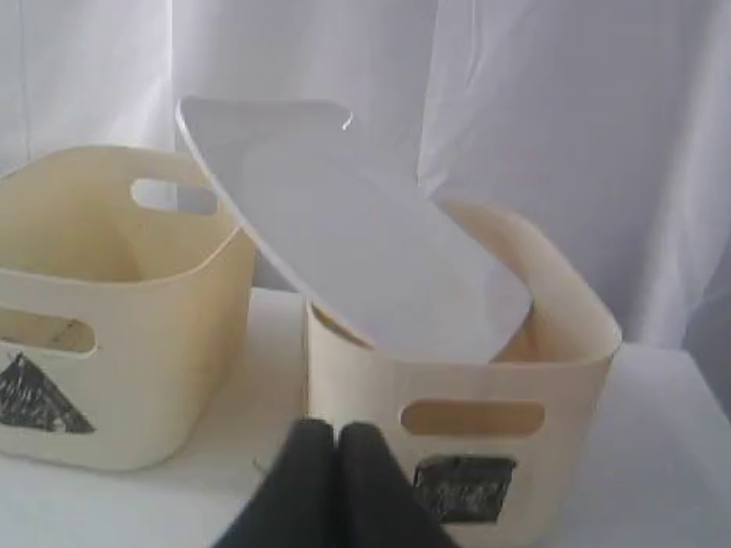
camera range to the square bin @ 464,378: 392mm
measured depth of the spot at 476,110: 720mm
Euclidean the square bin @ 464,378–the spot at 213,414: 253mm
